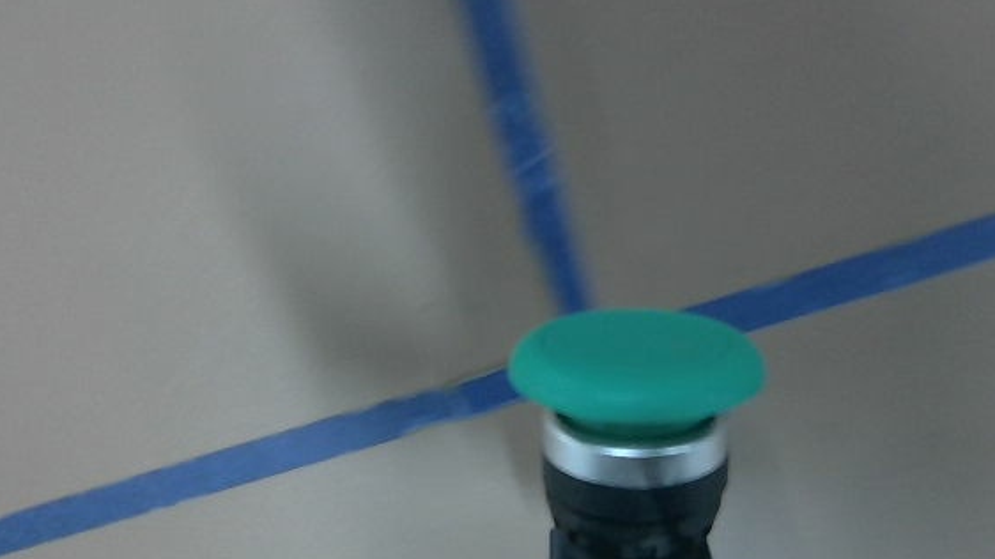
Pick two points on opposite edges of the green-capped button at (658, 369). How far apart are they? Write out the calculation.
Actual size ≈ 4.5 cm
Edge pixels: (509, 369), (765, 369)
Size in pixels = 765 - 509 = 256 px
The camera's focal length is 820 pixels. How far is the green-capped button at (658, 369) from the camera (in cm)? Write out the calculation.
Distance from the camera = focal length · actual size / size in pixels = 820 · 4.5 / 256 = 14.4 cm
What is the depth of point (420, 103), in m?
0.186
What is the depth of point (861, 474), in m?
0.205
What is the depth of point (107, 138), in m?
0.191
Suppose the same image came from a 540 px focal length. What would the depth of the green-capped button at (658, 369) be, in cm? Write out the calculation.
Distance from the camera = focal length · actual size / size in pixels = 540 · 4.5 / 256 = 9.5 cm
